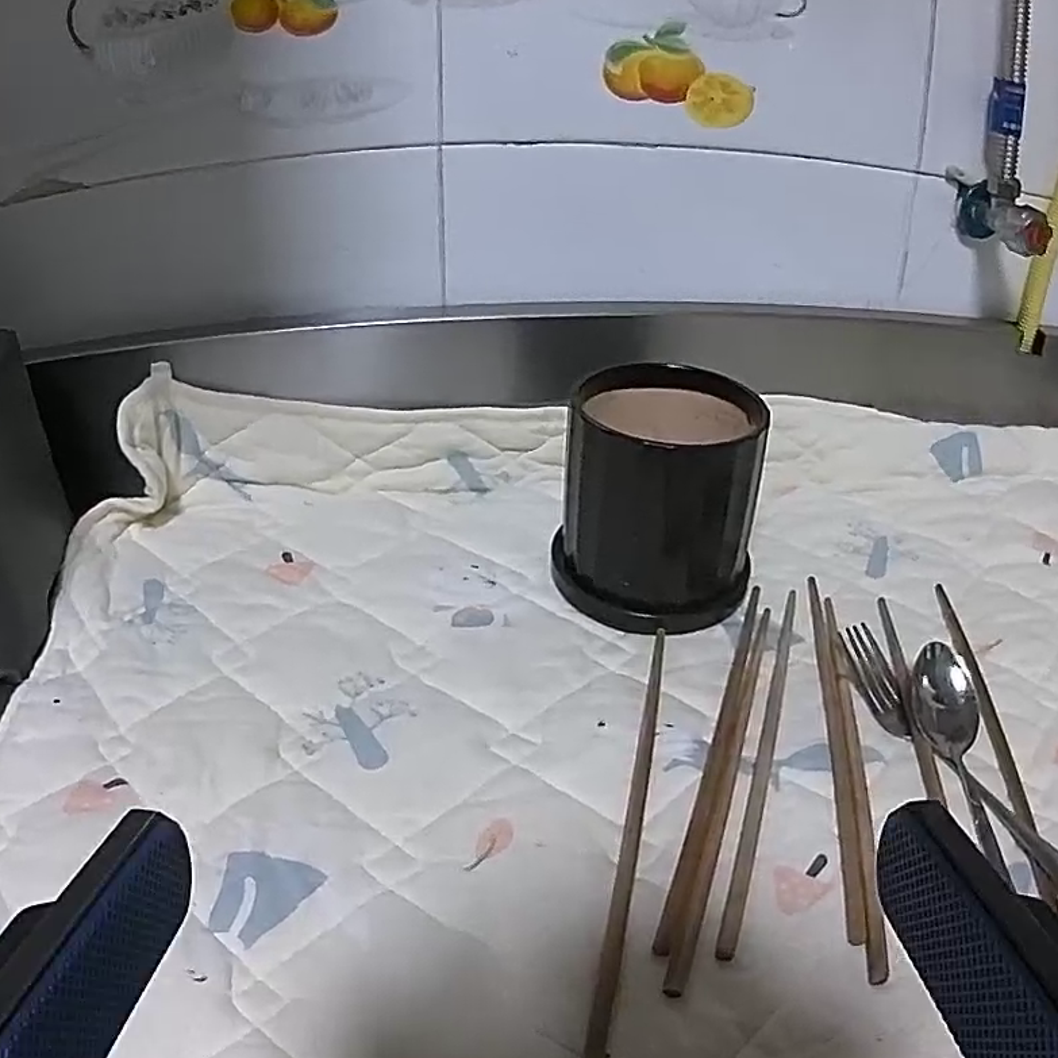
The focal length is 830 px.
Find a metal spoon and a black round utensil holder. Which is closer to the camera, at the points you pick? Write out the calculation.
Metal spoon: pixel (945, 706), depth ≈ 35.4 cm
Black round utensil holder: pixel (660, 553), depth ≈ 41.1 cm
Comparison: 35.4 < 41.1
Closer to the camera: metal spoon
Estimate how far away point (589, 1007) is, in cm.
26.7
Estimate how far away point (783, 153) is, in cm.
48.5
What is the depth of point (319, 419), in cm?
51.9
